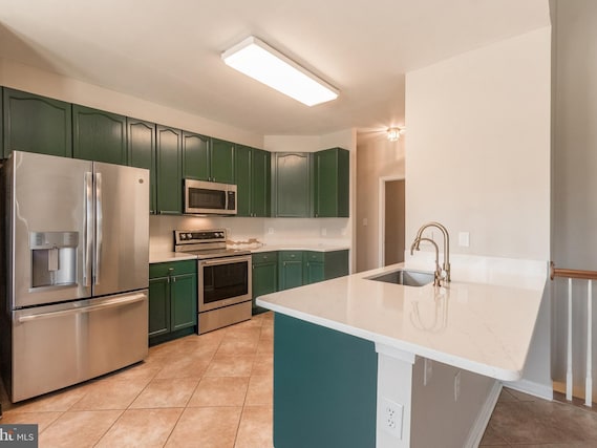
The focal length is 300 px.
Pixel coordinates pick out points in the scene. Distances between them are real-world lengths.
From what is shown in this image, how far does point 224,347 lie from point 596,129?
3.85 m

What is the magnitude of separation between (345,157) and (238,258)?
2.12m

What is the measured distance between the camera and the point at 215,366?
2.51 m

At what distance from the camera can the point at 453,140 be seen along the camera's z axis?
2.43m

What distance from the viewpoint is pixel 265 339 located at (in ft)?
10.1

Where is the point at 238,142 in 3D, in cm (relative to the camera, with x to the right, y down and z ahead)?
(-88, -120, 435)

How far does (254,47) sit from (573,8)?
2792 millimetres

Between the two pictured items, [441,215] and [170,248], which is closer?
[441,215]

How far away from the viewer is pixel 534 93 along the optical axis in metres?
2.06

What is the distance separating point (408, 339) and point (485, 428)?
4.90ft

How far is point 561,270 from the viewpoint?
2.07 m

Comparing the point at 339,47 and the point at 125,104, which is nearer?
the point at 339,47

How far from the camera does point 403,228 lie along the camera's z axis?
597 cm

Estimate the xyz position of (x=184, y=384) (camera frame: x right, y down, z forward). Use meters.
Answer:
(-0.86, 1.21, 2.24)

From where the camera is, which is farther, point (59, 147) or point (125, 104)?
point (125, 104)

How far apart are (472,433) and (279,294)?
1.35 metres

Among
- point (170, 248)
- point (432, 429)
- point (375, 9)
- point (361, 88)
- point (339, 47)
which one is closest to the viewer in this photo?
point (432, 429)

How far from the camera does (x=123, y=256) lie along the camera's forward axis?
2410 mm

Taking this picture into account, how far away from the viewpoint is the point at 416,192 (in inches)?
104

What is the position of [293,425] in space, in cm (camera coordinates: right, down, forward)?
(-2, 94, 138)

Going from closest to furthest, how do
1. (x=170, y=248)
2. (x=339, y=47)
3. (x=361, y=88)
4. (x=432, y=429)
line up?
(x=432, y=429)
(x=339, y=47)
(x=361, y=88)
(x=170, y=248)

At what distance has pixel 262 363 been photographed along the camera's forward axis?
8.40 feet

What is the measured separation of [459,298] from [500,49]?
199cm
